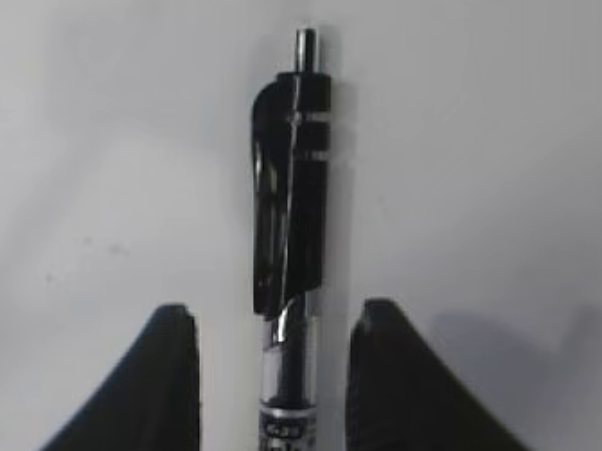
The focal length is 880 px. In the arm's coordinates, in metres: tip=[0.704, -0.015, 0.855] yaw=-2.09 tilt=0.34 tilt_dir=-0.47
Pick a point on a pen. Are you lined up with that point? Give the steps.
Pen: pixel (292, 106)
Going straight down, the gripper lands at: (266, 247)
Gap right in the picture: about 0.005 m
Gap up in the picture: about 0.027 m
Picture right, in the arm's axes = (cos(yaw), sin(yaw)) = (cos(-2.09), sin(-2.09)) = (-0.496, -0.868)
Picture up, in the arm's axes = (-sin(yaw), cos(yaw)) = (0.868, -0.496)
Move = gap right * picture right + gap up * picture up = 0.005 * (-0.496, -0.868) + 0.027 * (0.868, -0.496) = (0.021, -0.018) m
Target = tip + move = (0.704, -0.015) + (0.021, -0.018) = (0.725, -0.033) m
Length of the move = sqrt(0.021^2 + (-0.018)^2) = 0.028 m
Lined up (within 0.02 m)? 0.028 >= 0.02, so no
